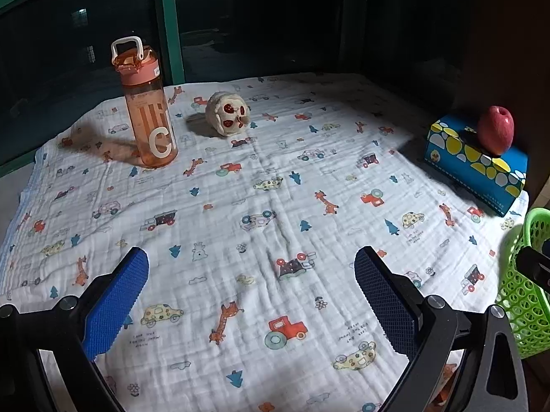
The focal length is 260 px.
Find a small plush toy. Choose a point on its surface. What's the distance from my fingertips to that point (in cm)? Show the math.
Where the fingertips would meet: at (248, 244), depth ≈ 13.1 cm
Small plush toy: at (228, 116), depth ≈ 48.3 cm
Forward = object depth - fingertip depth = 48.3 - 13.1 = 35.2 cm
Right of the fingertips ≈ -4.0 cm
Down from the fingertips ≈ -15.1 cm
Distance = √(forward² + right² + down²) = √(35.2² + (-4.0)² + (-15.1)²) = 38.5 cm
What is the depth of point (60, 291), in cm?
25.2
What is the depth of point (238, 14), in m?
0.590
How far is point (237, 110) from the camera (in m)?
0.482
